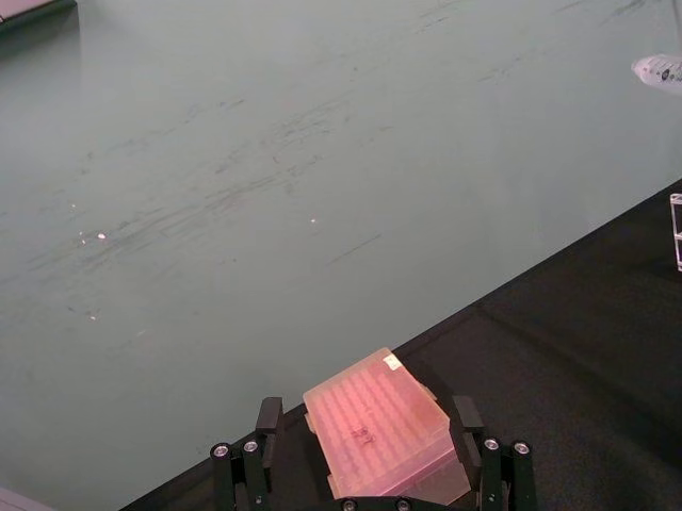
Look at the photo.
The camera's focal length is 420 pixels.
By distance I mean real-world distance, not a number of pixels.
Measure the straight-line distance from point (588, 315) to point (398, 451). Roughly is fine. Estimated: 0.22 meters.
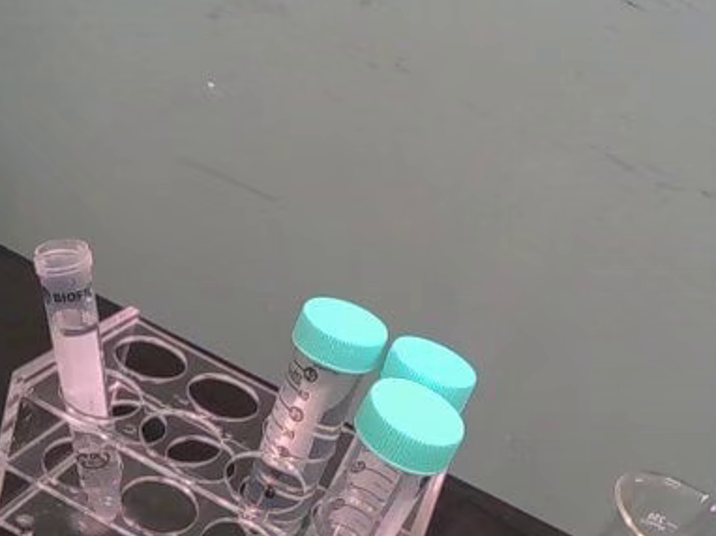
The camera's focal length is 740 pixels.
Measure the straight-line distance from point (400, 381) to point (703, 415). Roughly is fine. Estimated: 0.61 meters.
